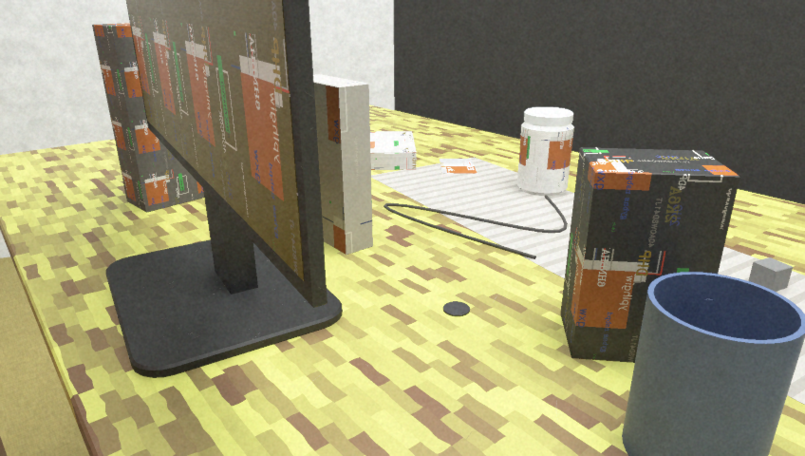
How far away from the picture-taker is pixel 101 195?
2.598ft

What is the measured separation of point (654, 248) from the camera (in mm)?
389

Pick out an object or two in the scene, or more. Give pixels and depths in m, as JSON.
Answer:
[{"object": "mug", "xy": [711, 371], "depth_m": 0.282}, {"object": "card", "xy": [458, 166], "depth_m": 0.914}]

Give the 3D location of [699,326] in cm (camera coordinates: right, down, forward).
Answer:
(18.3, 6.0, 34.9)

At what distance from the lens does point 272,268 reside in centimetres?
55.4

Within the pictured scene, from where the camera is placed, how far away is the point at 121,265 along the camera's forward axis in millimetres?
561

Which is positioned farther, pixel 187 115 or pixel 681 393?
pixel 187 115

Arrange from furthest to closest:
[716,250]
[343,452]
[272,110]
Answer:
[716,250] → [343,452] → [272,110]

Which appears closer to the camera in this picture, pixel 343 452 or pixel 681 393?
pixel 681 393

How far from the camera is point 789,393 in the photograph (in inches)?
15.41

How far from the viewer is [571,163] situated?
93.1 centimetres

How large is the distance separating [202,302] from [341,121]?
0.695 feet

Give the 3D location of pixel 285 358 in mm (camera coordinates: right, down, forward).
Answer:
(-89, 100, 432)

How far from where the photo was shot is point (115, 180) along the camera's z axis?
2.800 ft

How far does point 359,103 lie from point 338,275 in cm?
17.2

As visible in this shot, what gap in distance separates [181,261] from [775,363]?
0.50 metres

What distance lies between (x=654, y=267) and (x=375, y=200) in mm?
432

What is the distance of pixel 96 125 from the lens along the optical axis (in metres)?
2.72
